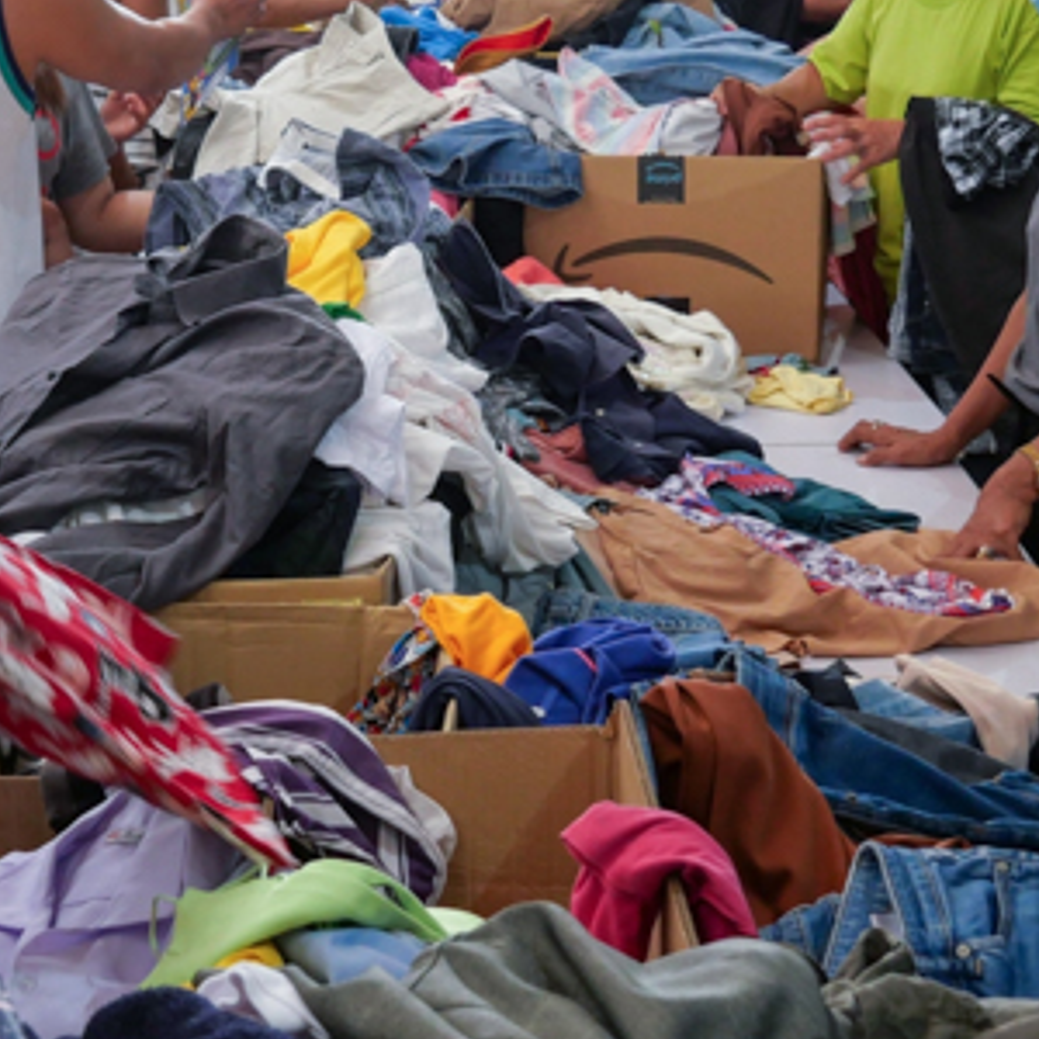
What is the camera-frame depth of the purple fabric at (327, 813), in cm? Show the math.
Opposite edges: (225, 704), (432, 902)
True size parallel to the image plane ≈ 25.3 cm
Size in the image = √((432 − 225)² + (902 − 704)²) = 286 px
Focal length ≈ 2150 px
Depth = focal length × true size / size in the image = 2150 × 25.3 / 286 = 190.2 cm
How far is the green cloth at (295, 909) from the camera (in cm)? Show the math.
Opposite edges: (143, 985), (446, 929)
True size parallel to the image plane ≈ 23.1 cm
Size in the image = √((446 − 143)² + (985 − 929)²) = 308 px
Depth = focal length × true size / size in the image = 2150 × 23.1 / 308 = 161.2 cm
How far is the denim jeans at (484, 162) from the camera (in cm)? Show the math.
Opposite edges: (408, 153), (582, 175)
True size parallel to the image plane ≈ 33.3 cm
Size in the image = √((582 − 408)² + (175 − 153)²) = 175 px
Depth = focal length × true size / size in the image = 2150 × 33.3 / 175 = 409.1 cm
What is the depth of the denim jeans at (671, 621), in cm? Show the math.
Opposite edges: (536, 611), (733, 647)
True size parallel to the image plane ≈ 24.4 cm
Size in the image = √((733 − 536)² + (647 − 611)²) = 200 px
Depth = focal length × true size / size in the image = 2150 × 24.4 / 200 = 262.3 cm
